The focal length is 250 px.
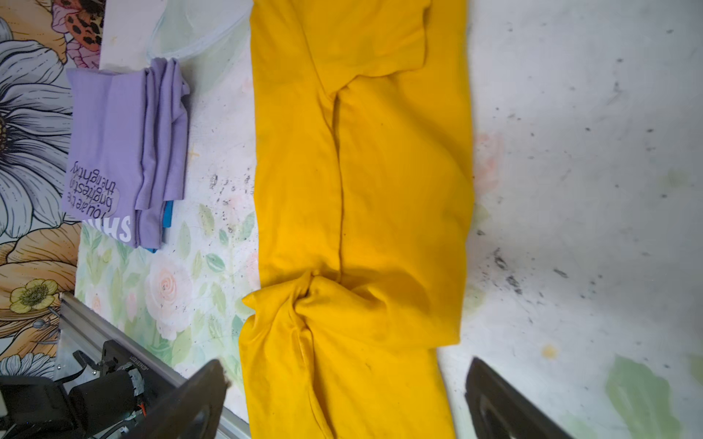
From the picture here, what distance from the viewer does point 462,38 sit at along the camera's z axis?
18.1 cm

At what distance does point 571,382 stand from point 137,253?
0.517m

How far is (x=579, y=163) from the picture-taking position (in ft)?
0.509

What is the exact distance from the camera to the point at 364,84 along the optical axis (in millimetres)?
214

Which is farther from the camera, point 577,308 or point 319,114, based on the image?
point 319,114

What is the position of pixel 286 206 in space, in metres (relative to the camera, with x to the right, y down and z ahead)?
(-0.059, -0.024, 0.249)

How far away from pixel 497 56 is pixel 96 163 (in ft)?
1.699

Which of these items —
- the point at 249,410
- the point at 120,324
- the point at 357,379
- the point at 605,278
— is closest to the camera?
the point at 605,278

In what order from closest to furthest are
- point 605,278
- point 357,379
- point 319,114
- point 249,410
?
1. point 605,278
2. point 357,379
3. point 319,114
4. point 249,410

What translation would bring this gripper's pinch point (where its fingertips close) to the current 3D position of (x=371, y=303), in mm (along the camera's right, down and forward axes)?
(20, -3, 81)

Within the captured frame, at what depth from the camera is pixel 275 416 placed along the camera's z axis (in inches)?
9.67

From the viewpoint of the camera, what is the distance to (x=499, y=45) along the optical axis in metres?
0.177

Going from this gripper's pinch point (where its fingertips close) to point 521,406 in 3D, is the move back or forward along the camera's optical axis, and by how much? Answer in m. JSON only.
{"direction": "back", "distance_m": 0.028}

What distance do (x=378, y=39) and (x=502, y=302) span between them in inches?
8.59

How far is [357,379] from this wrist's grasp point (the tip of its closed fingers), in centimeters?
13.3

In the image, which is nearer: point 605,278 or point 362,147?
point 605,278

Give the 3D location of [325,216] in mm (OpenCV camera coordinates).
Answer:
(-19, -13, 231)

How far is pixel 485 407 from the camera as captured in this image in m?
0.080

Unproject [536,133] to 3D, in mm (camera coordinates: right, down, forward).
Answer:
(129, -62, 165)

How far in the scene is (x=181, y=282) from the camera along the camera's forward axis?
0.329m

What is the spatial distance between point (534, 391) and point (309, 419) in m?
0.178

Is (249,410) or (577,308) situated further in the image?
(249,410)

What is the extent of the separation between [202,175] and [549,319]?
1.223ft

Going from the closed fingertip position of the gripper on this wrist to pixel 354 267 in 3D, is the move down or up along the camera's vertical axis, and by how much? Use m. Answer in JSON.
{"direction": "up", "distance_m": 0.021}

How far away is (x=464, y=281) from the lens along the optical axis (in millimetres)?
175

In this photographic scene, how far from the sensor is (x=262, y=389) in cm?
25.1

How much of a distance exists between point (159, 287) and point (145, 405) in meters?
0.153
